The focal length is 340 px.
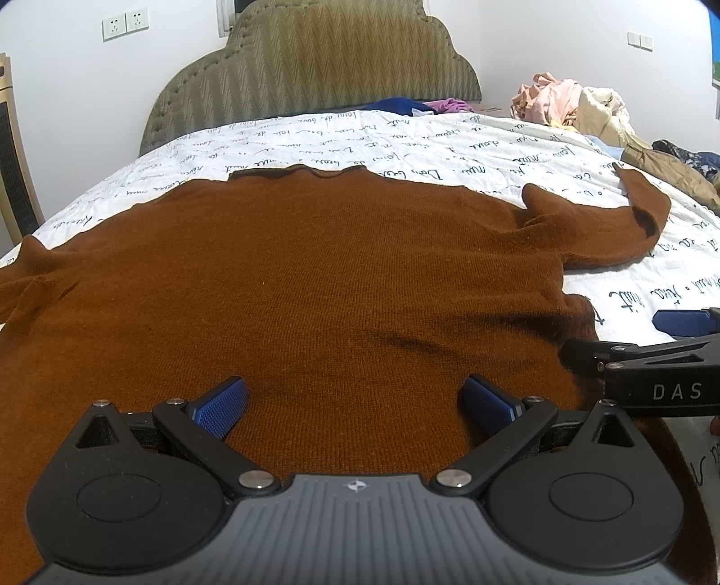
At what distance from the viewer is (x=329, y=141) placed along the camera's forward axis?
1.732 feet

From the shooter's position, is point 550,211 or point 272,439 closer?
point 272,439

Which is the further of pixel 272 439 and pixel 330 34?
pixel 330 34

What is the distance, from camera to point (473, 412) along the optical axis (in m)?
0.125

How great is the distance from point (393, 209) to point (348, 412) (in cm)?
18.8

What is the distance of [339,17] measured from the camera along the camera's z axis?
3.620 ft

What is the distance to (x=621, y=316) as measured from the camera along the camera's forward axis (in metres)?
0.167

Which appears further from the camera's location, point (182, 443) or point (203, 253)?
point (203, 253)

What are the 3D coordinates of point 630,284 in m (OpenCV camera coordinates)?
(0.207, -0.012, 0.193)

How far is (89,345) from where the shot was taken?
0.500 ft

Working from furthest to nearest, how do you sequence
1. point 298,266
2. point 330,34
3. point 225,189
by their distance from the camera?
point 330,34 > point 225,189 > point 298,266

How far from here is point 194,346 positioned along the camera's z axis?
0.159 m

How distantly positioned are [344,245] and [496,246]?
0.110 meters

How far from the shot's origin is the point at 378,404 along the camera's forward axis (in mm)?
139

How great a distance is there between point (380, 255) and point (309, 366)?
0.097 m

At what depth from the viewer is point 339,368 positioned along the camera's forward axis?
152mm

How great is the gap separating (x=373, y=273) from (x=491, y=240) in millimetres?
100

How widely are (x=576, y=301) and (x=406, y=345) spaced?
0.339 ft

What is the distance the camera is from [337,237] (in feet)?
0.785

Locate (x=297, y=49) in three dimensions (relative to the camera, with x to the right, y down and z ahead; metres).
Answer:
(-0.241, -1.025, 1.087)

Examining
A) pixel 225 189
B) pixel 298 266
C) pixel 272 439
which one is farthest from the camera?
pixel 225 189

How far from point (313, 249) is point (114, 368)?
14.9 centimetres

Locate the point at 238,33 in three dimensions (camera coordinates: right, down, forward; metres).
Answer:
(-0.445, -1.009, 0.918)
